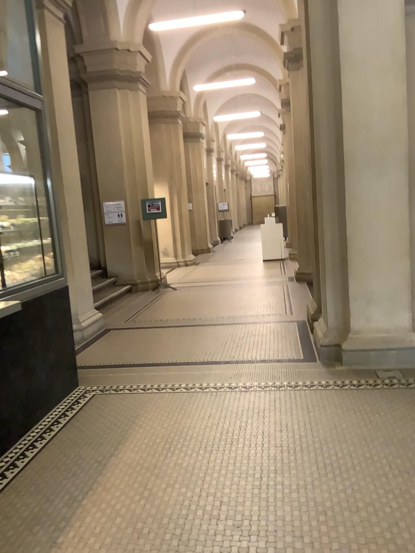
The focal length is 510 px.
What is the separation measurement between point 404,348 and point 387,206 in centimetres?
128

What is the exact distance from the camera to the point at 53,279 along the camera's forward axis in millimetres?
4253

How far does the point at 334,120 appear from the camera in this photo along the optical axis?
445cm

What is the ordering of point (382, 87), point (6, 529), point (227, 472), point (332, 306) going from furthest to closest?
point (332, 306) > point (382, 87) > point (227, 472) > point (6, 529)

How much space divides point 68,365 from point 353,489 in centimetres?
273

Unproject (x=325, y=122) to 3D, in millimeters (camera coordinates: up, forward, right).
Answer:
(1370, 4513, 1049)

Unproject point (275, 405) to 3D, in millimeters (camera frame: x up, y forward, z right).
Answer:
(-959, 3753, 502)

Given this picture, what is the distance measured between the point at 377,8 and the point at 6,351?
3.98 meters

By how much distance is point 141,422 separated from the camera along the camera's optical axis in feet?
11.9

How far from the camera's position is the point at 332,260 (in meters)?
4.60

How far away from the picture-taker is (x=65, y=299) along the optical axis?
14.6 ft

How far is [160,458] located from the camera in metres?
3.07

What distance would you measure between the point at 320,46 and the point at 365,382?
2949 millimetres

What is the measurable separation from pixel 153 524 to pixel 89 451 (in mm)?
956

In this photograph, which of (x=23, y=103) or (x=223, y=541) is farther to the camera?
(x=23, y=103)

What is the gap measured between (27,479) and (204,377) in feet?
6.31

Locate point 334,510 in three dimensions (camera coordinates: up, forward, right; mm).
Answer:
(-1120, 2426, 608)

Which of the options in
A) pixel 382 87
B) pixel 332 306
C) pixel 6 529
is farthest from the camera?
pixel 332 306

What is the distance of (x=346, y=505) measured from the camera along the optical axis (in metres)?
2.46

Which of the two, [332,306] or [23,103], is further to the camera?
[332,306]

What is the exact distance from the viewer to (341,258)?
4555 mm

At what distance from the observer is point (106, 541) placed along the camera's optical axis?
2.33m
